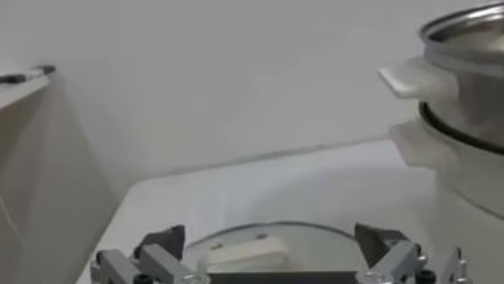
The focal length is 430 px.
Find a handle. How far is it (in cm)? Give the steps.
Position in the image: (413, 78)
Opposite edges: (382, 79), (456, 79)
Size in pixels = 456 − 382 = 74 px
True size ≈ 6.0 cm
Depth = focal length × true size / size in pixels = 430 × 6.0 / 74 = 34.9 cm
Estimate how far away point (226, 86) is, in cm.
70.6
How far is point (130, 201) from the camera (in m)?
0.669
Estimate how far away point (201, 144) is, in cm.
74.1
